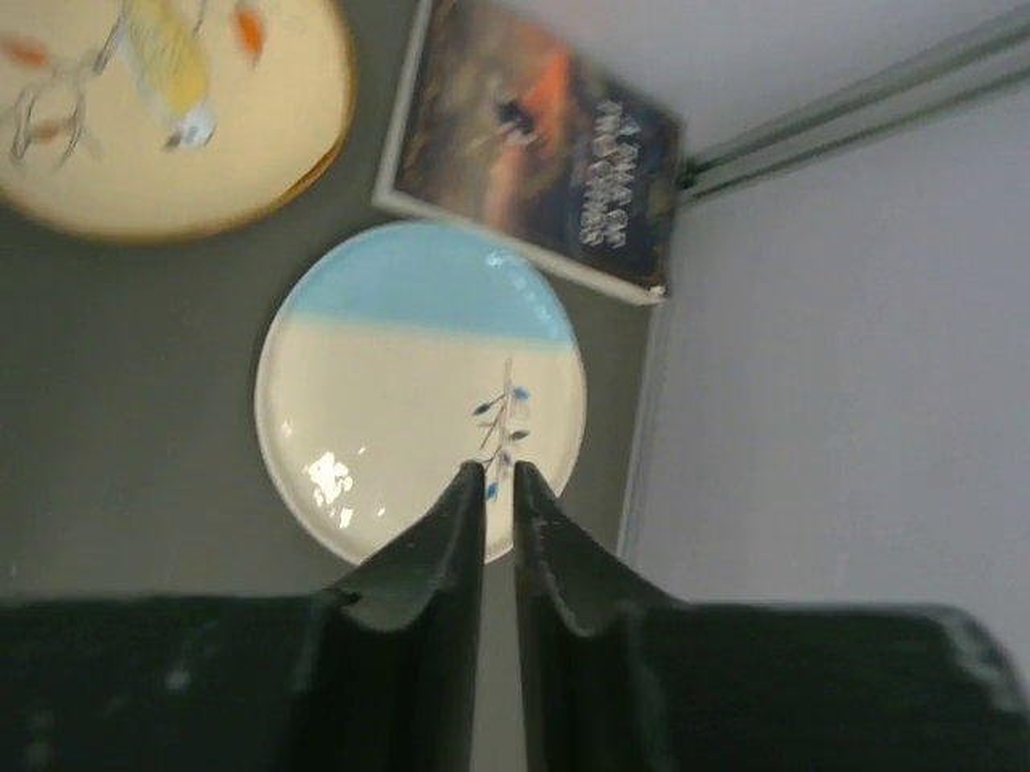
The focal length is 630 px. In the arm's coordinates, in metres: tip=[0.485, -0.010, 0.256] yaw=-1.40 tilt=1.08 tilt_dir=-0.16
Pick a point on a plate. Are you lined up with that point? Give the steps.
Plate: pixel (420, 354)
Going straight down, the gripper lands at: (286, 467)
Offset right in the image ≈ 0.074 m
Offset up in the image ≈ 0.067 m
Image right, in the arm's axes = (cos(yaw), sin(yaw)) = (cos(-1.40), sin(-1.40)) = (0.170, -0.985)
Image up, in the arm's axes = (-sin(yaw), cos(yaw)) = (0.985, 0.170)
Move = offset right * image right + offset up * image up = 0.074 * (0.170, -0.985) + 0.067 * (0.985, 0.170) = (0.079, -0.061) m
New position = tip + move = (0.485, -0.010) + (0.079, -0.061) = (0.564, -0.071) m
Distance to move = sqrt(0.079^2 + (-0.061)^2) = 0.100 m
Lined up (within 0.02 m)? 0.100 >= 0.02, so no
